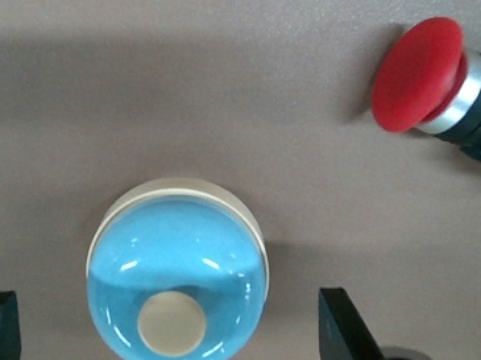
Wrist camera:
Which side edge of the image is the red mushroom button at <438, 78> not nearer to than the bell, left or right?
Left
Would moving the red mushroom button at <438, 78> a bit to the left, as the camera sees it, bring it sideways closer to the bell?
Yes
If y coordinates were measured upward from the bottom edge of the photo, which of the red mushroom button at <438, 78> or the bell would have the larger y?
The red mushroom button
